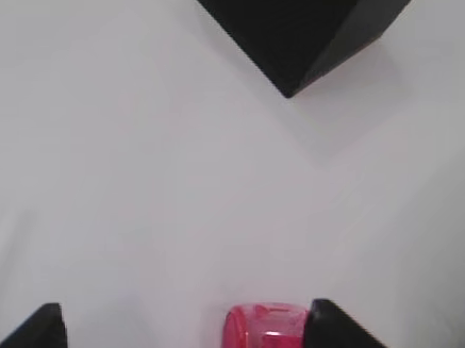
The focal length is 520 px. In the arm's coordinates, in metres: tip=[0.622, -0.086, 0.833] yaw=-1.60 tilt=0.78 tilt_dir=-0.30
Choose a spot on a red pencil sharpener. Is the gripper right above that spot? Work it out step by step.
Red pencil sharpener: pixel (263, 333)
Where the gripper would land: (134, 336)
Gap right in the picture: about 0.040 m
Gap up in the picture: about 0.000 m
Picture right, in the arm's axes = (cos(yaw), sin(yaw)) = (cos(-1.60), sin(-1.60)) = (-0.029, -1.000)
Picture up, in the arm's axes = (-sin(yaw), cos(yaw)) = (1.000, -0.029)
Move = gap right * picture right + gap up * picture up = 0.040 * (-0.029, -1.000) + 0.000 * (1.000, -0.029) = (-0.001, -0.040) m
Target = tip + move = (0.622, -0.086) + (-0.001, -0.040) = (0.621, -0.126) m
Length of the move = sqrt((-0.001)^2 + (-0.040)^2) = 0.040 m
Lined up (within 0.02 m)? 0.040 >= 0.02, so no
